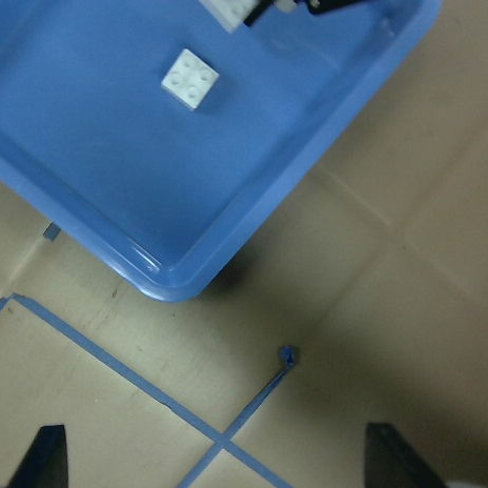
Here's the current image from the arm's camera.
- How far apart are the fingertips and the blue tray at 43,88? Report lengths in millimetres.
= 339
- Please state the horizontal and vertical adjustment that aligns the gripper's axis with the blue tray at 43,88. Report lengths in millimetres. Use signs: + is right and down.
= (-128, -166)
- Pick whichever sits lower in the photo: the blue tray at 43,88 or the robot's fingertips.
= the robot's fingertips
